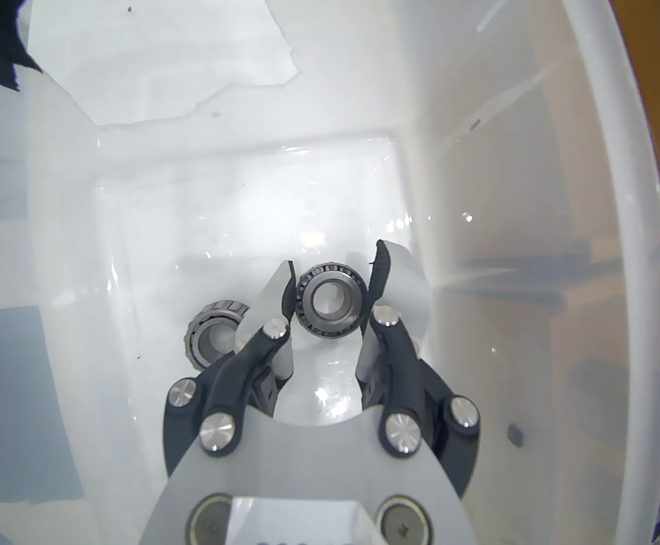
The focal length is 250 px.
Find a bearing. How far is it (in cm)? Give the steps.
Pixel: (333, 309)
Edges: (323, 338), (337, 263)
Size in the image = √((337 - 323)² + (338 - 263)²) = 76 px
Physical size ≈ 3.8 cm
Depth = focal length × physical size / size in the image = 250 × 3.8 / 76 = 12.5 cm
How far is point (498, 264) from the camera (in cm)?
9.1
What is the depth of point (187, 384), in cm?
7.1
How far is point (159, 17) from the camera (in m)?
0.131
